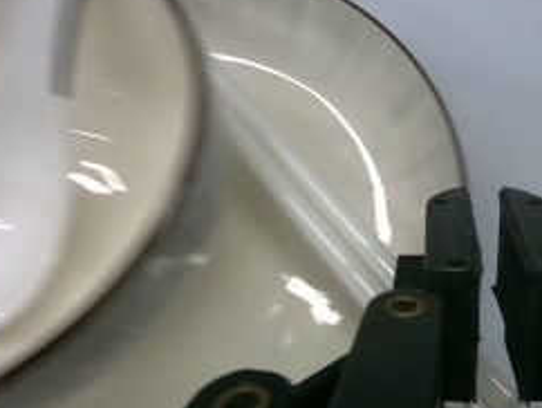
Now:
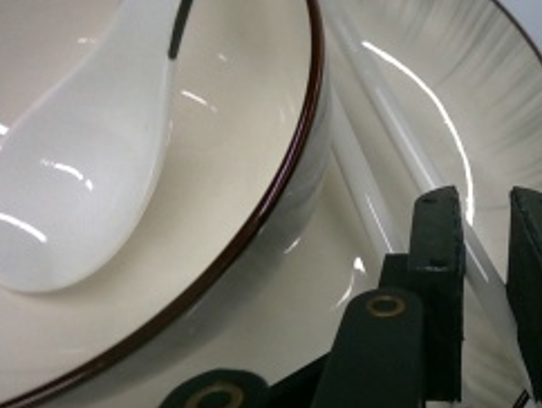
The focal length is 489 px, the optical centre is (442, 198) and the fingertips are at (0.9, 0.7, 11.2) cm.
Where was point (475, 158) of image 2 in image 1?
[371, 145]
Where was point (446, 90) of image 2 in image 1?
[328, 89]
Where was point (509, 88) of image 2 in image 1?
[379, 76]
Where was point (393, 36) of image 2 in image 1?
[272, 52]
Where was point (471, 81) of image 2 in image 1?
[347, 77]
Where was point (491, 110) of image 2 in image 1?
[369, 100]
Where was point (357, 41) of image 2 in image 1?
[235, 62]
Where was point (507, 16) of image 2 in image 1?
[363, 15]
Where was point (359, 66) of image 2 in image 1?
[247, 87]
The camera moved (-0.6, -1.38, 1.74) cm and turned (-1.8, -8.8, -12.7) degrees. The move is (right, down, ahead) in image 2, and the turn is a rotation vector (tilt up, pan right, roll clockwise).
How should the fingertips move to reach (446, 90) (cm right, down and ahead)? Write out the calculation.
In image 1: (328, 89)
Lens distortion: small
Without the rotation = (328, 89) rotated by (1.8, 8.8, 12.7) degrees = (432, 61)
Parallax in y = 61 - 90 = -29 px
Pixels from centre = 61 - 198 = -137 px
Depth = (focal length * move down - pixels from centre * move ahead) / parallax = (489 * (-1.38) - (-137) * 1.74) / (-29) = (-674.82 - (-238.38)) / (-29) = -436.44 / (-29) = 15.0 cm
Right of the camera = (x - centre x) * depth / focal length = (446 - 442) * 15.0 / 489 = 0.1 cm
Down from the camera = (y - centre y) * depth / focal length = (90 - 198) * 15.0 / 489 = -3.3 cm
From the fingertips = (right, down, depth) - fingertips = (0.1, -3.3, 15.0) - (0.9, 0.7, 11.2) = (-0.8, -4.0, 3.8) cm
Would closing now pinch that exact spot? no
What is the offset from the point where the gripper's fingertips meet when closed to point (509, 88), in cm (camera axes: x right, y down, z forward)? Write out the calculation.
In image 1: (379, 76)
Lens distortion: small
Without the rotation = (379, 76) rotated by (1.8, 8.8, 12.7) degrees = (484, 57)
Parallax in y = 57 - 88 = -31 px
Pixels from centre = 57 - 198 = -141 px
Depth = (focal length * move down - pixels from centre * move ahead) / parallax = (489 * (-1.38) - (-141) * 1.74) / (-31) = (-674.82 - (-245.34)) / (-31) = -429.48 / (-31) = 13.9 cm
Right of the camera = (x - centre x) * depth / focal length = (509 - 442) * 13.9 / 489 = 1.9 cm
Down from the camera = (y - centre y) * depth / focal length = (88 - 198) * 13.9 / 489 = -3.1 cm
From the fingertips = (right, down, depth) - fingertips = (1.9, -3.1, 13.9) - (0.9, 0.7, 11.2) = (1.0, -3.8, 2.7) cm
Would closing now pinch that exact spot? no
